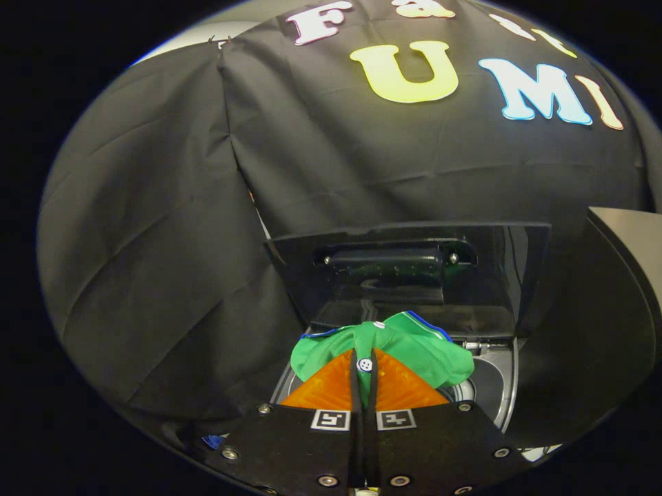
1. What's the 3D distance the point at x=420, y=362 to the dark lid near x=404, y=275, in inches? Answer in a sentence. If it isn't there, say absent.
I get 5.4 inches.
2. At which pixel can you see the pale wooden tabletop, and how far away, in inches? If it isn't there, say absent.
absent
3. Can you tell how far the point at x=552, y=220 is from the camera, in inches? Answer in a sentence.
The camera is 18.3 inches from the point at x=552, y=220.
